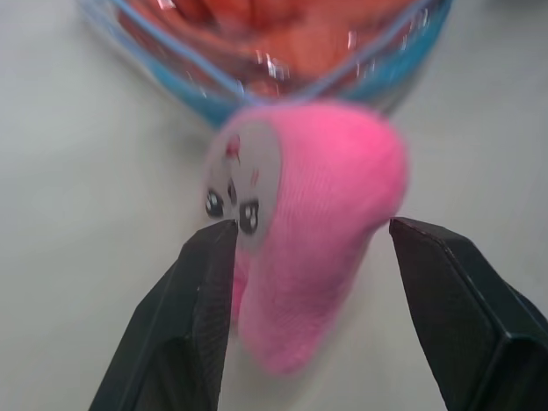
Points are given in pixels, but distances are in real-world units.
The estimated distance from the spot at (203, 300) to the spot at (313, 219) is 3.7 centimeters.
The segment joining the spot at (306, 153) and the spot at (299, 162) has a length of 0.3 centimeters.
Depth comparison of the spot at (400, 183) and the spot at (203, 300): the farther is the spot at (400, 183).
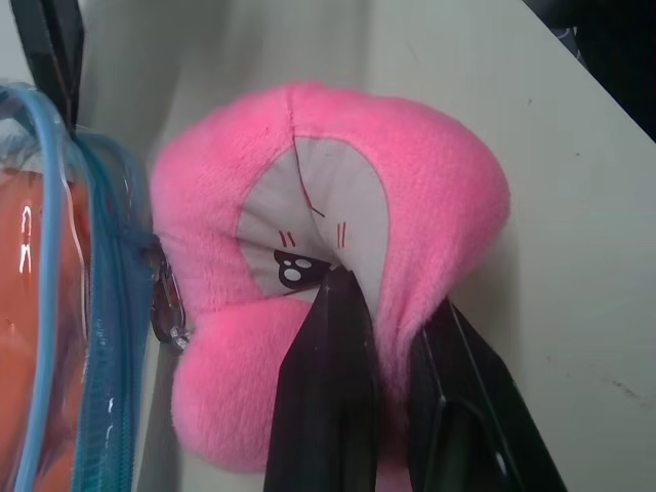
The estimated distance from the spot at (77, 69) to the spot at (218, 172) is 9.0 centimeters.
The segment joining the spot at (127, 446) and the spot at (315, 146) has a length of 9.0 centimeters.
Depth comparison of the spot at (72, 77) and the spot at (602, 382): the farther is the spot at (72, 77).
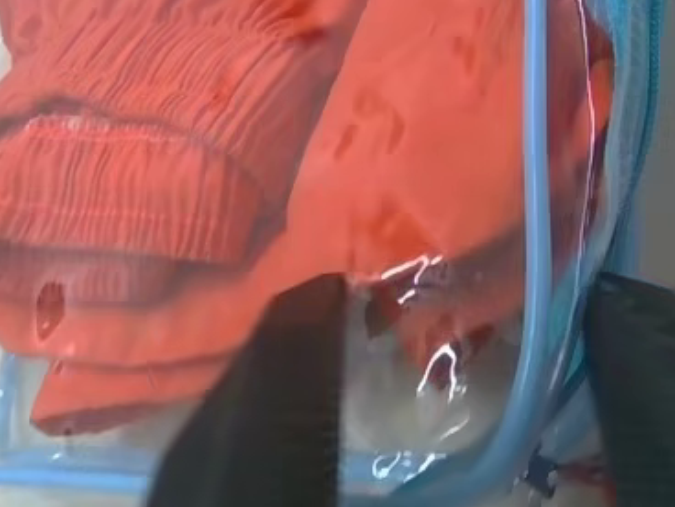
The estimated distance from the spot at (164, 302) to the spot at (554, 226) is 7.7 centimeters.
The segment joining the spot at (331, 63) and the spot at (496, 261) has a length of 5.3 centimeters.
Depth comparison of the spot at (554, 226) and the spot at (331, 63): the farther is the spot at (331, 63).
